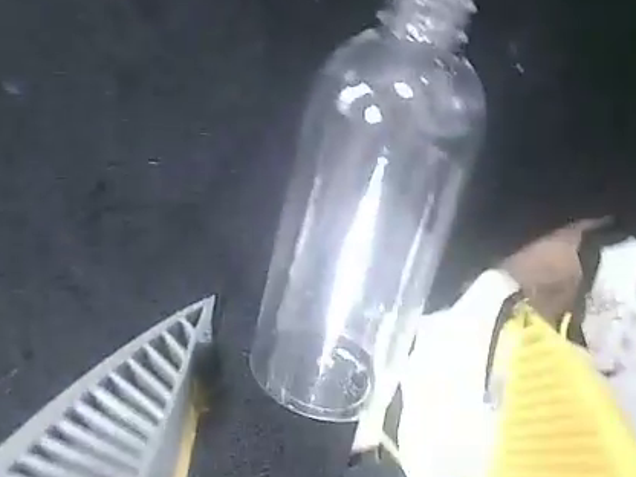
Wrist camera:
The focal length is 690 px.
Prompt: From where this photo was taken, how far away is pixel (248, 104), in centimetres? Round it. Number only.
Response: 19

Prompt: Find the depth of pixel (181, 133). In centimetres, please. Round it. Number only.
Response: 20

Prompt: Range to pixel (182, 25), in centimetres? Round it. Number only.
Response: 19

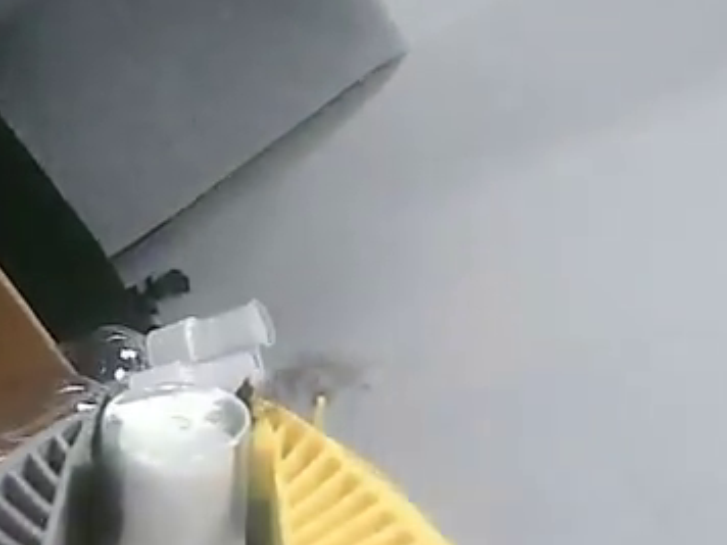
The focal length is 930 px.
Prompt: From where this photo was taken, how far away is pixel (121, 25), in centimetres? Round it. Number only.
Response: 55

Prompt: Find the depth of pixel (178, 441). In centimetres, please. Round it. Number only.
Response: 12

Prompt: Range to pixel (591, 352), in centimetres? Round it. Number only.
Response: 114

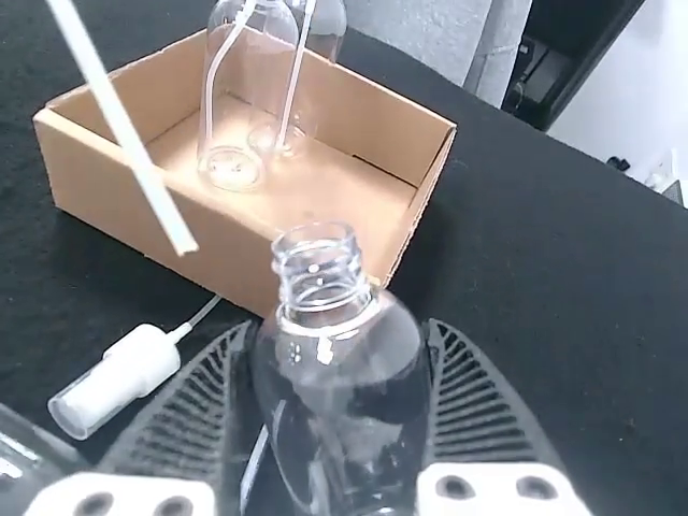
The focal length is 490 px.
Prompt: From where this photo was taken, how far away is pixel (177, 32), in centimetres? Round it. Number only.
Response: 35

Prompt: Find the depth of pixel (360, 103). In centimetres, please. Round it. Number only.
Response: 29

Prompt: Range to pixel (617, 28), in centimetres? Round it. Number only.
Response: 143

